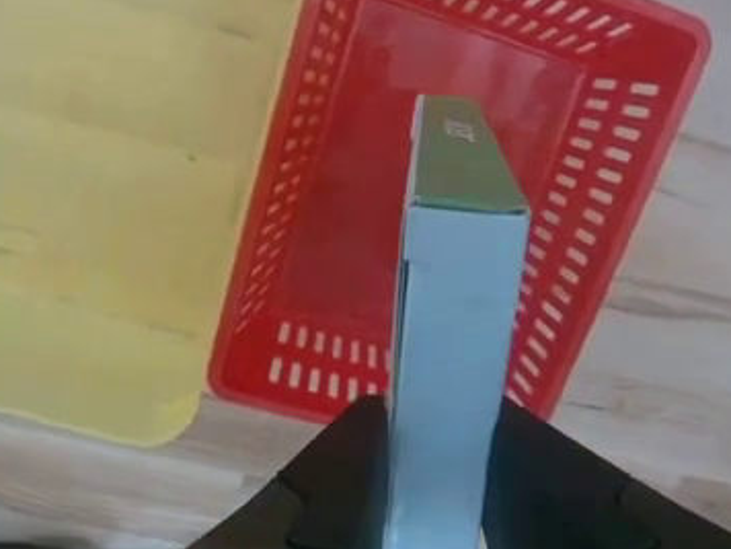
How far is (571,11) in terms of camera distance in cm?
20.4

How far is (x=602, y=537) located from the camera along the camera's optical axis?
62 millimetres

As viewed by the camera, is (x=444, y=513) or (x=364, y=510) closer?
(x=364, y=510)

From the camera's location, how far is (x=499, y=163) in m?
0.110

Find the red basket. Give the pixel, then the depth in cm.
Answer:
[637, 72], 21.6 cm

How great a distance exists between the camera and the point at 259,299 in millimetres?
243

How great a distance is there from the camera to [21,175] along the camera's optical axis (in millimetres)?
253

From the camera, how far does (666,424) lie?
29.2 centimetres

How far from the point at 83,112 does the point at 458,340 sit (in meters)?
0.209

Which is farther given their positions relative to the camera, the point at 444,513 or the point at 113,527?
the point at 113,527

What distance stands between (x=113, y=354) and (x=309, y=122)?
12.9 centimetres

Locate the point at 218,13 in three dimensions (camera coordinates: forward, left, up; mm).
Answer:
(240, 52, 92)

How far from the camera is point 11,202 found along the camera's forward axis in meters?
0.255

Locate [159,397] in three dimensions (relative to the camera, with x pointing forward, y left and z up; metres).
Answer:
(0.280, 0.087, -0.052)

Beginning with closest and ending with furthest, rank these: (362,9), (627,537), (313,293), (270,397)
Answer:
1. (627,537)
2. (270,397)
3. (362,9)
4. (313,293)

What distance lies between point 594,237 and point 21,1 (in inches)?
8.38

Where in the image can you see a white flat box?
[452, 321]

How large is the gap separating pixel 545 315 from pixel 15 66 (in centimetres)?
20.9

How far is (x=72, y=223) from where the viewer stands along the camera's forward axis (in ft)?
0.848
